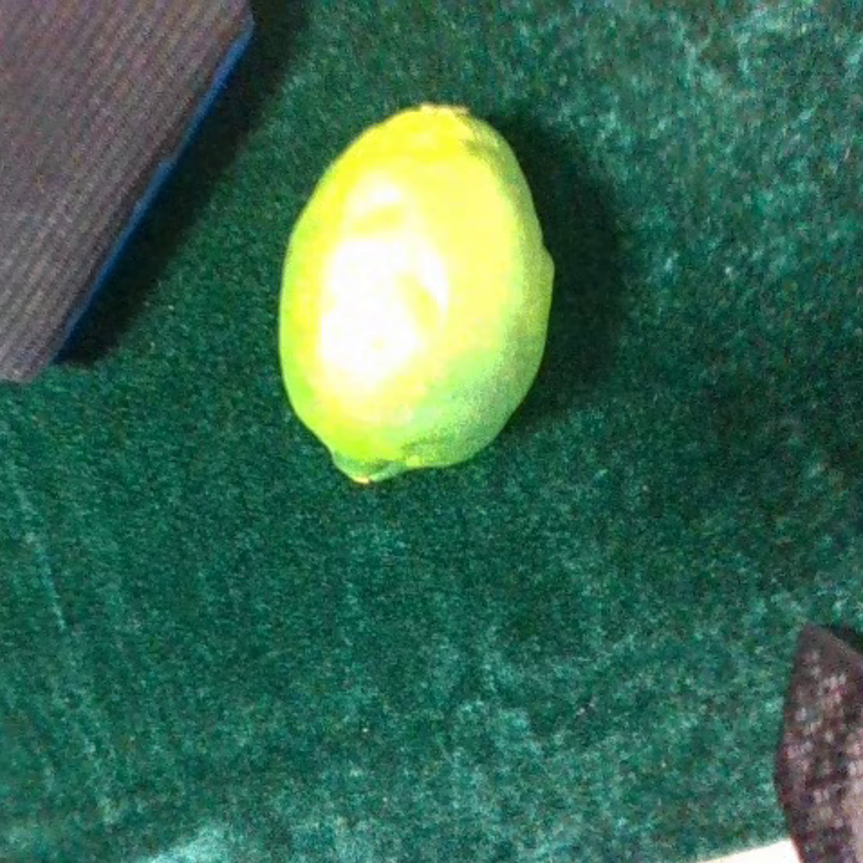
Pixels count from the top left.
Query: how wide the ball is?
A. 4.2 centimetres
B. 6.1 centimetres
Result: B.
